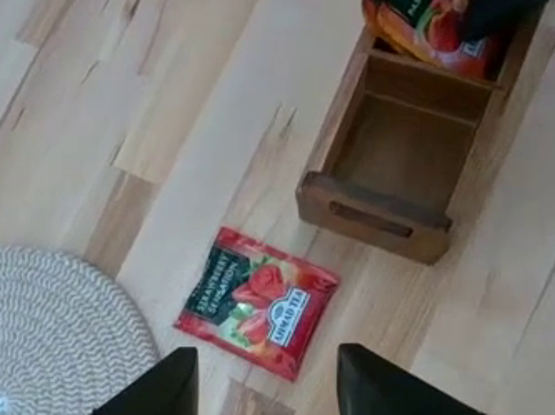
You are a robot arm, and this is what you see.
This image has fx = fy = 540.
The TCP must translate sideways to align with the white woven disc, by 135 millimeters to the left.
Distance from the fingertips to the red sachet near [257, 300]: 197 millimeters.
In the pointing direction, the distance still to close between the jaws and the white woven disc is 197 millimeters.
